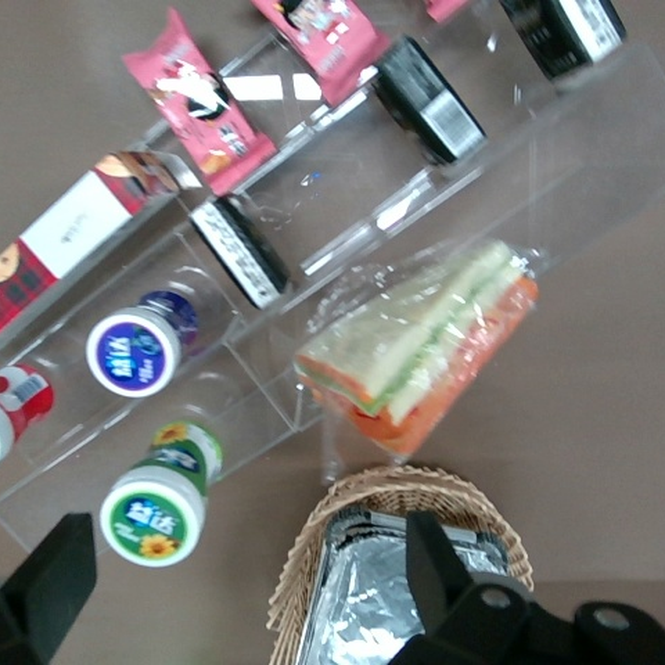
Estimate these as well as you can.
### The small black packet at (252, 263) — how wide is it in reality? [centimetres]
My estimate is 3 cm.

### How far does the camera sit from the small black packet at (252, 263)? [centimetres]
I'd estimate 34 cm.

